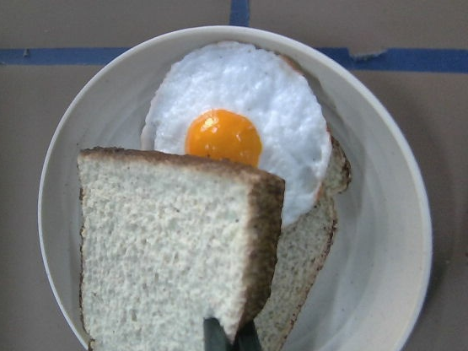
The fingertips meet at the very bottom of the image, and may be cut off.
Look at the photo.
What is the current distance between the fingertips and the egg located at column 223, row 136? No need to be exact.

Something like 3 in.

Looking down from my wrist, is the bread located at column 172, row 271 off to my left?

Yes

